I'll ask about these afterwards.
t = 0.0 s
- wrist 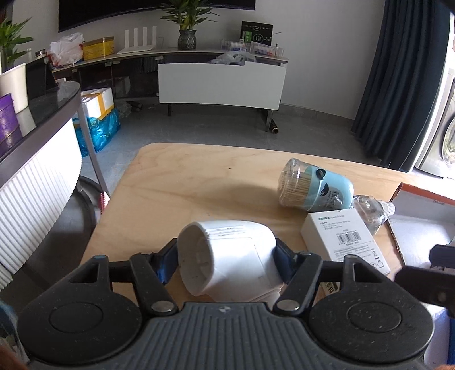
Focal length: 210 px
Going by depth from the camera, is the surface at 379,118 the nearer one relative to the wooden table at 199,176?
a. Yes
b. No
b. No
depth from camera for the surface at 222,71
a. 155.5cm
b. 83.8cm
b. 83.8cm
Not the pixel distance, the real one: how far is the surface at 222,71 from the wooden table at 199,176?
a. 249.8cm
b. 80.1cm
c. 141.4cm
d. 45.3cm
b. 80.1cm
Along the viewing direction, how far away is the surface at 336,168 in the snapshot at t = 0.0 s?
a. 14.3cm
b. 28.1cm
b. 28.1cm
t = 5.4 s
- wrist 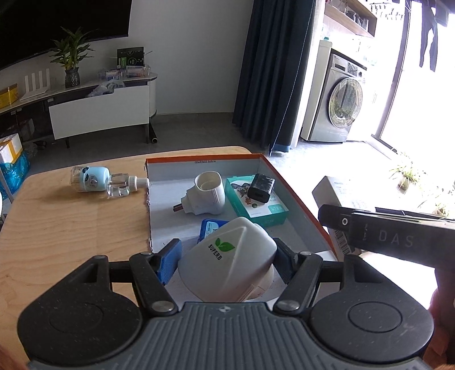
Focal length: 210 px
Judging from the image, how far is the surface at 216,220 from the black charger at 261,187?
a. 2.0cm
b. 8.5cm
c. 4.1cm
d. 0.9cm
b. 8.5cm
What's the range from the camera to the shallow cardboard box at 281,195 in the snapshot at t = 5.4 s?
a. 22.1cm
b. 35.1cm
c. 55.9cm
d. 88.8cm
b. 35.1cm
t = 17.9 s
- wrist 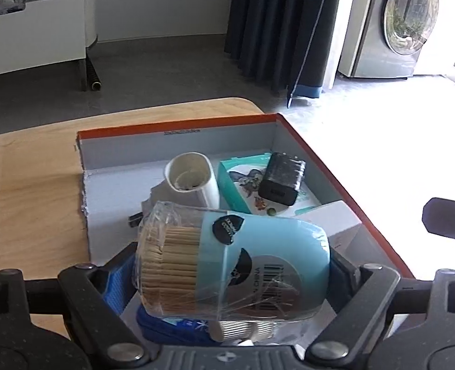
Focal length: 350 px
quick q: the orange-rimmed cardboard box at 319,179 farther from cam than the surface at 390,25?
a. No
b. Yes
a. No
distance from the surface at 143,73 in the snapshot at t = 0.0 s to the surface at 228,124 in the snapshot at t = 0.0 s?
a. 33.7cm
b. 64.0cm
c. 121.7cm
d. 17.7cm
b. 64.0cm
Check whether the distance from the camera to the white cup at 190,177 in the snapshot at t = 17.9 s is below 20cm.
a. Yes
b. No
b. No
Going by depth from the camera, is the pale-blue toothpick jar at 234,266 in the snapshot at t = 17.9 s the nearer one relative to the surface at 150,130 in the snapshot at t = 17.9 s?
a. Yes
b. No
a. Yes
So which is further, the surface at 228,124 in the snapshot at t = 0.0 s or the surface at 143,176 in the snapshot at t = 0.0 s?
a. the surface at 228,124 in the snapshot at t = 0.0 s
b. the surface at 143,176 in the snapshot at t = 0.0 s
a. the surface at 228,124 in the snapshot at t = 0.0 s
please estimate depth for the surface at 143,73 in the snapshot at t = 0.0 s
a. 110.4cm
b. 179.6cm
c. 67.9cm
a. 110.4cm
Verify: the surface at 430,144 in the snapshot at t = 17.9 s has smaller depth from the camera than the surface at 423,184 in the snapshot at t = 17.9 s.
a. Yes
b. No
b. No
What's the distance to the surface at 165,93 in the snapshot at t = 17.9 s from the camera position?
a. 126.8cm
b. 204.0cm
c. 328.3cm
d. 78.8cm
a. 126.8cm
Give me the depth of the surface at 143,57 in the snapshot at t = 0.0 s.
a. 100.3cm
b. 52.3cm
a. 100.3cm
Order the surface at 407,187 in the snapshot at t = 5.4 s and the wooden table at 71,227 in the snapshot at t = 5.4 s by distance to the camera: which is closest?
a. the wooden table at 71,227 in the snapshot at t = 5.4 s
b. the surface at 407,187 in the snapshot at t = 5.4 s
a. the wooden table at 71,227 in the snapshot at t = 5.4 s
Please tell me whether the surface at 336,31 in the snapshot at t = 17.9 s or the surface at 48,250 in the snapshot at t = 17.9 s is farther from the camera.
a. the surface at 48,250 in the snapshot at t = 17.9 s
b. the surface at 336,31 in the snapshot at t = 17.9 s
b. the surface at 336,31 in the snapshot at t = 17.9 s
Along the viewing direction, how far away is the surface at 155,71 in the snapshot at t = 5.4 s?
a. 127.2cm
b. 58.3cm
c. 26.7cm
a. 127.2cm
